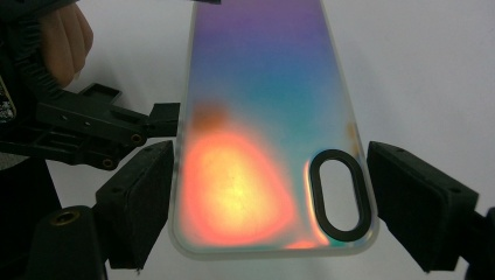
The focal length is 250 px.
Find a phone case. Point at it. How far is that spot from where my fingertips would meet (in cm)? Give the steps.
Where the fingertips would meet: pixel (266, 154), depth ≈ 11.2 cm
Phone case: pixel (266, 125), depth ≈ 8.8 cm
Ahead = object depth - fingertip depth = 8.8 - 11.2 = -2.4 cm
Right of the fingertips ≈ -0.2 cm
Down from the fingertips ≈ -1.1 cm
Total distance = sqrt(ahead^2 + right^2 + down^2) = sqrt((-2.4)^2 + (-0.2)^2 + (-1.1)^2) = 2.6 cm
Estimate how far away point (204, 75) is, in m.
0.10
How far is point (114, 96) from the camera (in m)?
0.23
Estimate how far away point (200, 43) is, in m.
0.11
